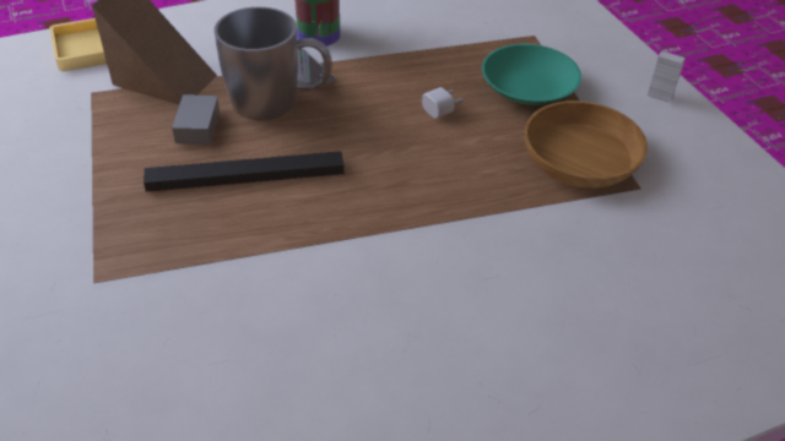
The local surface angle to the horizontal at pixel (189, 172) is 1°.
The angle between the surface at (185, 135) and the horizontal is 90°.
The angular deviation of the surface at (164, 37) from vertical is 44°.
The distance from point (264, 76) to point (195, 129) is 9.3 centimetres.
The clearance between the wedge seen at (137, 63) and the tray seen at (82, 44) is 3.1 centimetres.
